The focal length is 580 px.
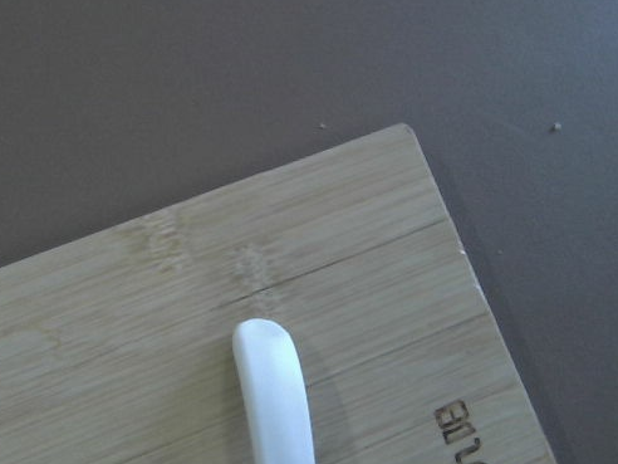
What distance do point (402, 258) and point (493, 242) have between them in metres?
0.04

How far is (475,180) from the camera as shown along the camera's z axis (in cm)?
20.2

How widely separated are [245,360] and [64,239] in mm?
74

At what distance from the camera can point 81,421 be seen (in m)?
0.16

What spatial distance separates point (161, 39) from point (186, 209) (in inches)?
2.56

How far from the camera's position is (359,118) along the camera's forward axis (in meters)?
0.20

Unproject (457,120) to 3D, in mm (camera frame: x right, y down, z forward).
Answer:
(51, -39, 205)

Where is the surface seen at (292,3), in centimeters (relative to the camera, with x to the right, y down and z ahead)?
(-0.6, -8.0, 20.5)

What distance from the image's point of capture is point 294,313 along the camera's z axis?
0.561ft

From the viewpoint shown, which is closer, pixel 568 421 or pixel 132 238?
pixel 132 238

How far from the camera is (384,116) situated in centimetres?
20.2

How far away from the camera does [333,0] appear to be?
20.7cm

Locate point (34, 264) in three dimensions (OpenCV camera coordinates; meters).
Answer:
(-0.079, 0.009, 0.165)

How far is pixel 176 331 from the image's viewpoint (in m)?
0.17

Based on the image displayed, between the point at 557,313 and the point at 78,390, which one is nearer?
the point at 78,390

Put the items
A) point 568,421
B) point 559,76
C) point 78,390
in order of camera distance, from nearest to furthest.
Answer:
point 78,390, point 568,421, point 559,76

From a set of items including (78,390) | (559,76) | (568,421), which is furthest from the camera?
(559,76)

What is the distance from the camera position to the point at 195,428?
0.534ft

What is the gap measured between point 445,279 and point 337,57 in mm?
85

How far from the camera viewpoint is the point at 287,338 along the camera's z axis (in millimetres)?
162

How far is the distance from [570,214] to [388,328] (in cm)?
8.1

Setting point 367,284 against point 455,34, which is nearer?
point 367,284

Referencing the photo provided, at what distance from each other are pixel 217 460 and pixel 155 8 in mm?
148
